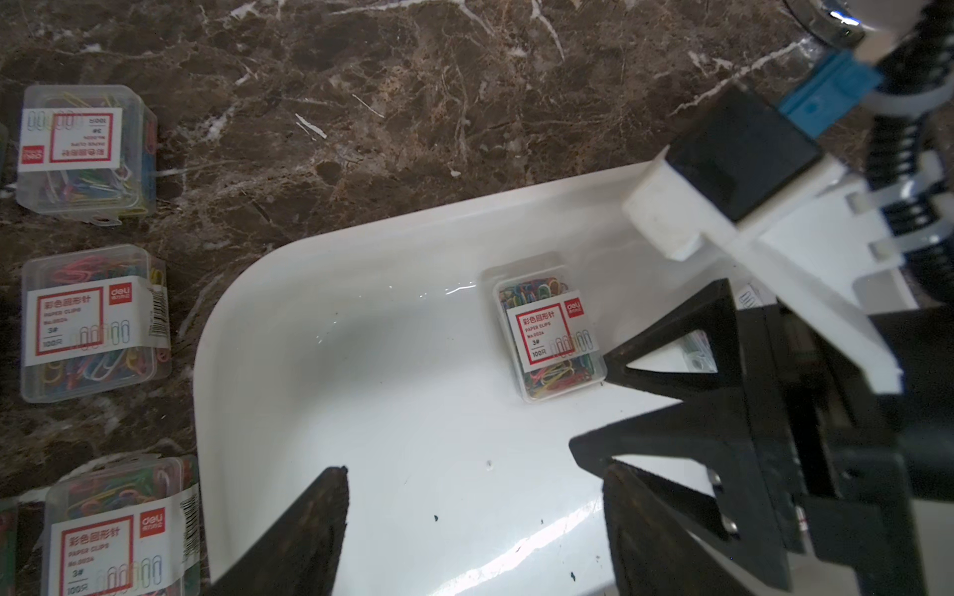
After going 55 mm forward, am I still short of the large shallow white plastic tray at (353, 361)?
Yes.

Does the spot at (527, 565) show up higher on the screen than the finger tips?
No.

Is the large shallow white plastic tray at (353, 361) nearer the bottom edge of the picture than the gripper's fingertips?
No.

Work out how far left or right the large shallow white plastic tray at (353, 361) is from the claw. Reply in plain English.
To line the gripper up with the large shallow white plastic tray at (353, 361), it needs to move 0.072 m to the left.

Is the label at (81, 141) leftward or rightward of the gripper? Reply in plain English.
The label at (81, 141) is positioned to the gripper's left.

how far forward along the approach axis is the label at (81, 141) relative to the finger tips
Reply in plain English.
The approach depth from the fingertips to the label at (81, 141) is about 0.137 m.

